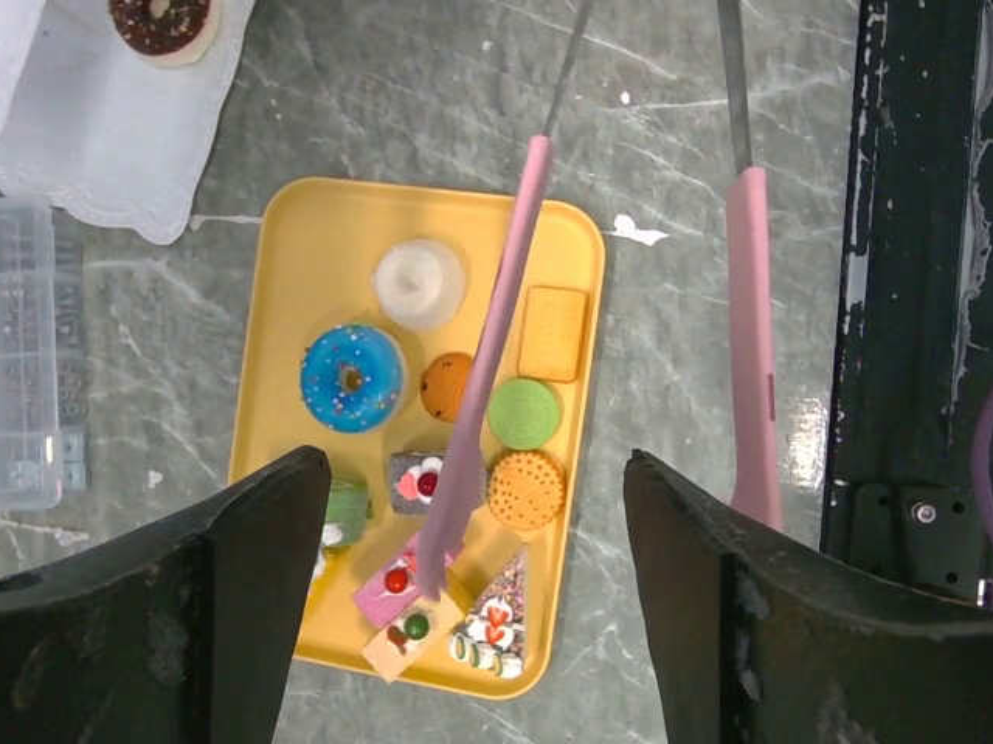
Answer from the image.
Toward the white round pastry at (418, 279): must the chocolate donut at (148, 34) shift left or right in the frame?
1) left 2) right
2
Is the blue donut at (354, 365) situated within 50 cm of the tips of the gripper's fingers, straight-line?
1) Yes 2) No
1
